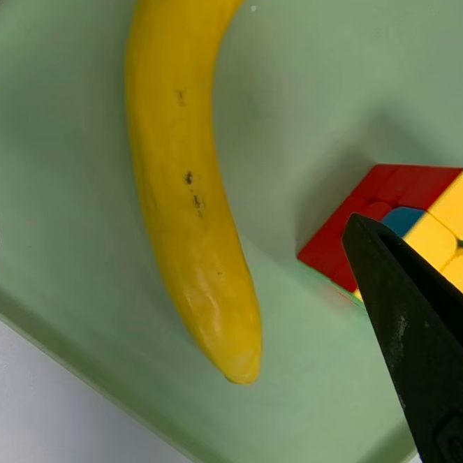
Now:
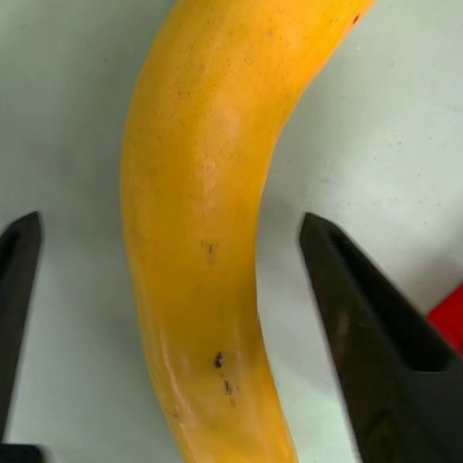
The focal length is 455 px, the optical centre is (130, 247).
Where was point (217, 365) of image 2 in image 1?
[188, 181]
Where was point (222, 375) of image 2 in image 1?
[192, 190]
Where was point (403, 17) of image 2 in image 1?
out of view
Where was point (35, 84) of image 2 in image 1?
[68, 23]
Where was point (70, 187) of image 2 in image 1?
[89, 94]
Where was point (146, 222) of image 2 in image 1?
[139, 84]
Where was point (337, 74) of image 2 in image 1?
[265, 18]
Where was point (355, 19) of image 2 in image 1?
out of view
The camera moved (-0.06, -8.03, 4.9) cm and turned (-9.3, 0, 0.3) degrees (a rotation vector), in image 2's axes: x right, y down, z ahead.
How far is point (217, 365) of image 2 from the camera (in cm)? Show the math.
Same point in image 1: (188, 181)
Lens distortion: small
Without the rotation = (188, 181) rotated by (9.3, 0, -0.3) degrees = (190, 103)
Parallax in y = 103 - 365 = -262 px
Pixels from centre = 103 - 247 = -144 px
Depth = (focal length · move down - pixels from centre · move ahead) / parallax = (455 · (-8.03) - (-144) · 4.9) / (-262) = (-3653.65 - (-705.6)) / (-262) = -2948.05 / (-262) = 11.3 cm
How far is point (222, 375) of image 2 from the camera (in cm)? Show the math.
Same point in image 1: (192, 190)
Lens distortion: small
Without the rotation = (192, 190) rotated by (9.3, 0, -0.3) degrees = (194, 112)
Parallax in y = 112 - 375 = -263 px
Pixels from centre = 112 - 247 = -135 px
Depth = (focal length · move down - pixels from centre · move ahead) / parallax = (455 · (-8.03) - (-135) · 4.9) / (-263) = (-3653.65 - (-661.5)) / (-263) = -2992.15 / (-263) = 11.4 cm
